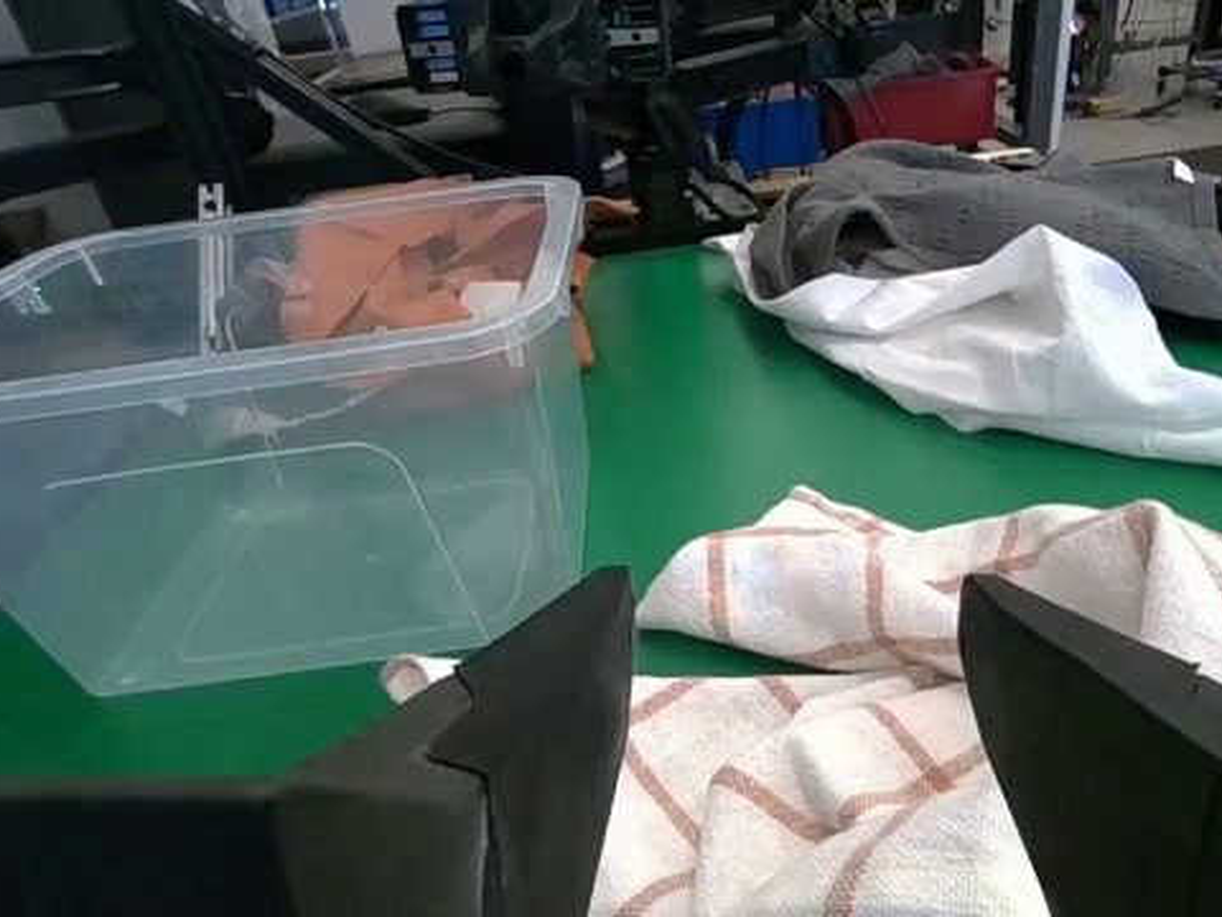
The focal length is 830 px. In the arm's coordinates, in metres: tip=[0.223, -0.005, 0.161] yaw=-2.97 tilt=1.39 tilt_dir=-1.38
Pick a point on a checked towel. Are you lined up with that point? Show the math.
Checked towel: at (920, 666)
Going straight down, the gripper lands: below the image
Offset right in the image ≈ 0.048 m
Offset up in the image ≈ 0.128 m
Image right, in the arm's axes = (cos(yaw), sin(yaw)) = (cos(-2.97), sin(-2.97)) = (-0.985, -0.171)
Image up, in the arm's axes = (-sin(yaw), cos(yaw)) = (0.171, -0.985)
Move = offset right × image right + offset up × image up = 0.048 × (-0.985, -0.171) + 0.128 × (0.171, -0.985) = (-0.025, -0.134) m
Goal = tip + move = (0.223, -0.005) + (-0.025, -0.134) = (0.198, -0.139) m
Length of the move = √((-0.025)² + (-0.134)²) = 0.136 m
Lined up (within 0.02 m)? 0.136 ≥ 0.02, so no
